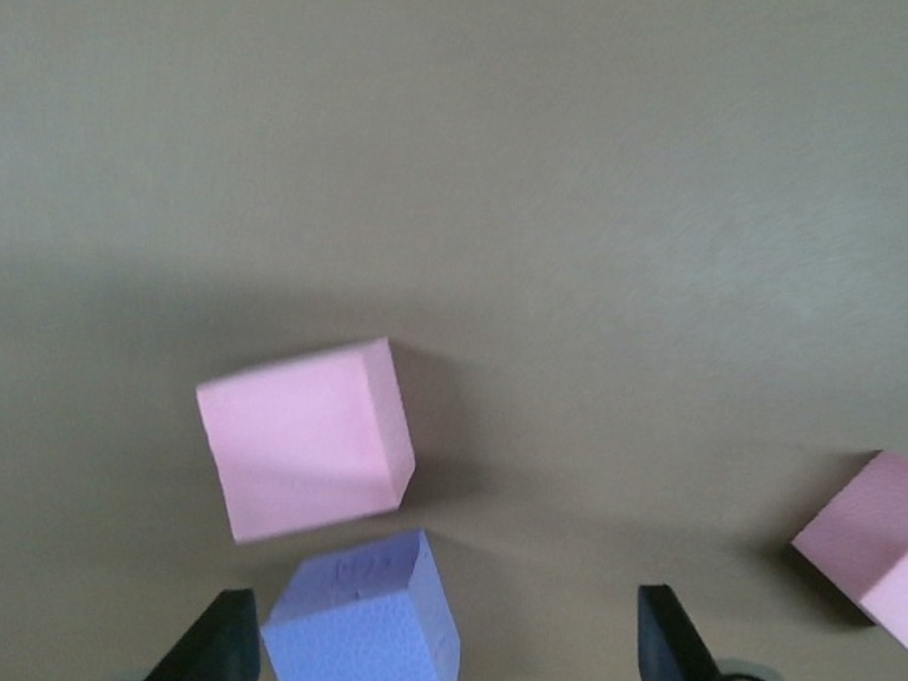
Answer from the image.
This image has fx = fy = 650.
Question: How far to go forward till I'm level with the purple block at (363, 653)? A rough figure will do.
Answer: 7 cm

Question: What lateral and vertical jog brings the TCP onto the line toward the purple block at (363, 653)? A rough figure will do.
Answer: Left by 4 cm; down by 6 cm

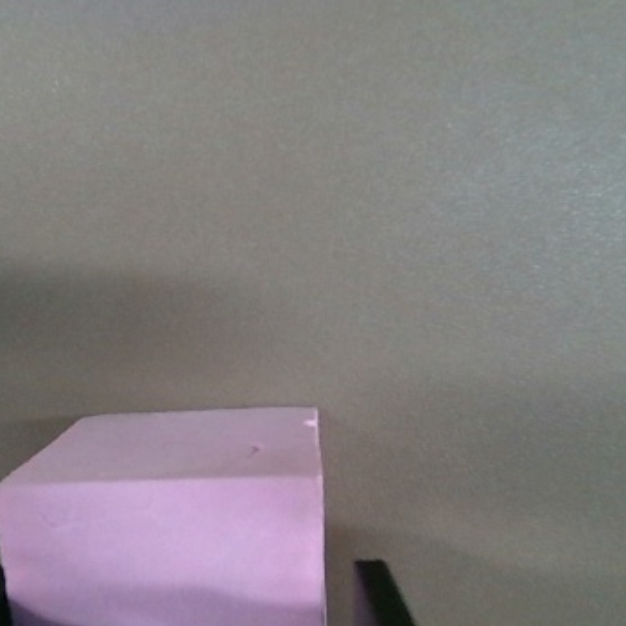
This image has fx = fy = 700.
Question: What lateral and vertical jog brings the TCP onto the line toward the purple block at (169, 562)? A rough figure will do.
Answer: Left by 0 cm; up by 2 cm

